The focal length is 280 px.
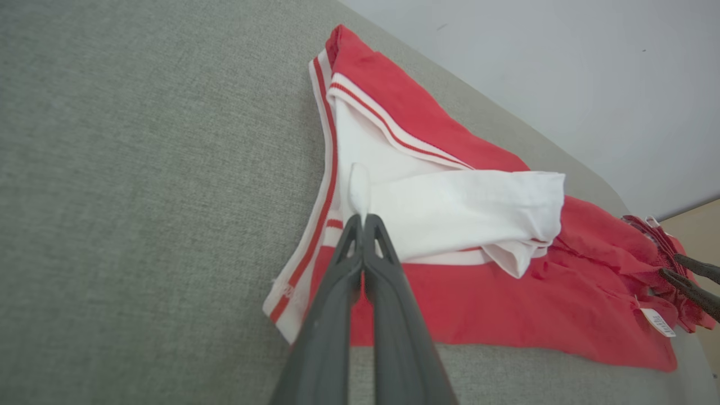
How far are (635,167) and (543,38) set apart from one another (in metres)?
0.607

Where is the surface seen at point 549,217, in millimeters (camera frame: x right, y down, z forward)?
(96, 11, 134)

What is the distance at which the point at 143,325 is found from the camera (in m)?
0.084

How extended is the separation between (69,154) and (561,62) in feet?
2.350

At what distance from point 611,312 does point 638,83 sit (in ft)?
2.126

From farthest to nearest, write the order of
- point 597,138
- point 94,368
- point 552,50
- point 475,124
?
1. point 597,138
2. point 552,50
3. point 475,124
4. point 94,368

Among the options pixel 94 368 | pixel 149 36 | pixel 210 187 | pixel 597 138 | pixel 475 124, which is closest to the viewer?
pixel 94 368

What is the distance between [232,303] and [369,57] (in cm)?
13.7

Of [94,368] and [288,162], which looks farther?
[288,162]

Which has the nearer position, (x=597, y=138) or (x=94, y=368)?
(x=94, y=368)

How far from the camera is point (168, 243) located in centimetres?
9.7

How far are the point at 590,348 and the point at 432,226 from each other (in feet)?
0.566

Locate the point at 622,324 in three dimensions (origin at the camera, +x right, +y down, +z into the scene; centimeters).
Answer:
(21.0, 10.2, 20.4)

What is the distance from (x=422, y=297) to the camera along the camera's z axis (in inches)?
5.06

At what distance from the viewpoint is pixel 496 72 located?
546 mm

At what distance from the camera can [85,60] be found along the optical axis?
11.2 centimetres

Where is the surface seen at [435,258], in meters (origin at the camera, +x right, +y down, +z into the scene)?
(0.040, 0.032, 0.140)

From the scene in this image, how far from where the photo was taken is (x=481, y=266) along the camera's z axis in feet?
0.508

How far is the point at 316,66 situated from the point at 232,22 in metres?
0.058

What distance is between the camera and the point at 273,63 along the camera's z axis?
165 mm

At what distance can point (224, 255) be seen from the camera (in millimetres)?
104

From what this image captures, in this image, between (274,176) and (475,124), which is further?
(475,124)

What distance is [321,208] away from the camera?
130 millimetres
